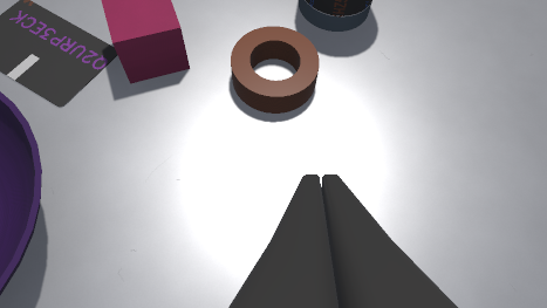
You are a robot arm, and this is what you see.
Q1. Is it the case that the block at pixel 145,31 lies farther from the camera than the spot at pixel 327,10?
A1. No.

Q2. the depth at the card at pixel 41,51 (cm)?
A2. 29.5 cm.

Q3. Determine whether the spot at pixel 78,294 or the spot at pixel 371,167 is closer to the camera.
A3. The spot at pixel 78,294.

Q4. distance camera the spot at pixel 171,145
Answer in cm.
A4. 26.8 cm.

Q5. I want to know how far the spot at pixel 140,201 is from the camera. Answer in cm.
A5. 25.2 cm.

